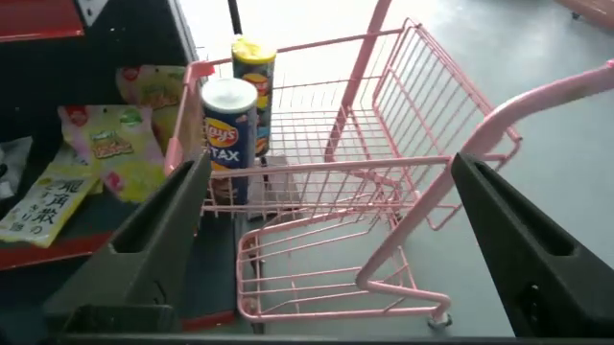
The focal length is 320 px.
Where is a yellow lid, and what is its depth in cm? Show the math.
Location: (254, 54)
Edges: (232, 44), (272, 61)
Size in the image = √((272 - 232)² + (61 - 44)²) = 43 px
Physical size ≈ 6.5 cm
Distance = focal length · physical size / size in the image = 320 · 6.5 / 43 = 48.4 cm
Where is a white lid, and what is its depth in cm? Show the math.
Location: (228, 94)
Edges: (201, 95), (256, 95)
Size in the image = 256 - 201 = 55 px
Physical size ≈ 6.4 cm
Distance = focal length · physical size / size in the image = 320 · 6.4 / 55 = 37.2 cm
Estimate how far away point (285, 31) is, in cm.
234.5
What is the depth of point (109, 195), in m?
0.66
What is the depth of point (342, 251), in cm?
112.6
